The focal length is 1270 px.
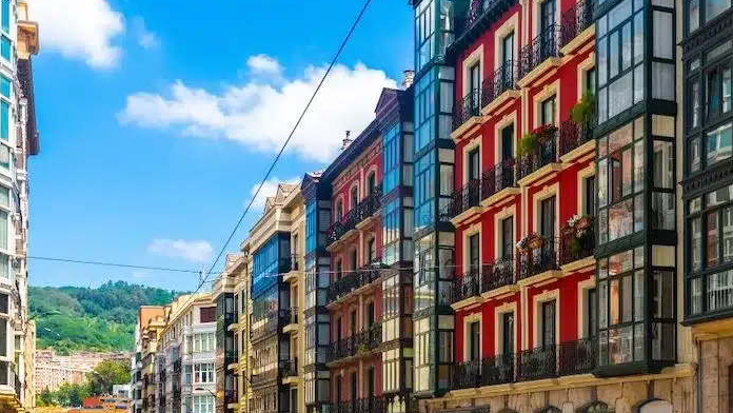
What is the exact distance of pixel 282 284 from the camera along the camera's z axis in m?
67.7

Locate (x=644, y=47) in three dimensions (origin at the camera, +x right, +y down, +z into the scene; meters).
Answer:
(6.26, -3.58, 28.62)

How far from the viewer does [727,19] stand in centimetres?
2529

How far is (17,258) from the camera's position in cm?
5729

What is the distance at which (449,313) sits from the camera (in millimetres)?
43017

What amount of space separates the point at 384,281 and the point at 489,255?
10171 millimetres

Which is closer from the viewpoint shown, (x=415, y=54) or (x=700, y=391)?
(x=700, y=391)

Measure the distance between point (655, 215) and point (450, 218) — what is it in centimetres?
1514

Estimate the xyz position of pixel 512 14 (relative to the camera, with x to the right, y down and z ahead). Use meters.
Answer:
(4.46, -5.87, 38.86)

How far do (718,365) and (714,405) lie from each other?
0.85m

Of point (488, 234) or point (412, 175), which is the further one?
point (412, 175)

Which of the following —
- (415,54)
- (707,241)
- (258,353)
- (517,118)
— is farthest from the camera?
(258,353)

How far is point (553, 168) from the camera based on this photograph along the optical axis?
113ft

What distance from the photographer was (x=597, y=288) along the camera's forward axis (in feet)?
100

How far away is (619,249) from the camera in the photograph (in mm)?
29450

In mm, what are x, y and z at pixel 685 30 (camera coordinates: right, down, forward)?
(6887, -3814, 27383)

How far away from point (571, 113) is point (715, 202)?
823cm

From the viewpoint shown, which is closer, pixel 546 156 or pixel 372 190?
pixel 546 156

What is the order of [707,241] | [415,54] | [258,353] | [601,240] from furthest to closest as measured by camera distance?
[258,353]
[415,54]
[601,240]
[707,241]

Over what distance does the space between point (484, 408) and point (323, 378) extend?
21.1m

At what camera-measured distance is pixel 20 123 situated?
54030mm

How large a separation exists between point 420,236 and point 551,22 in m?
11.4

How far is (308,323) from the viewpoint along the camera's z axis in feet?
204
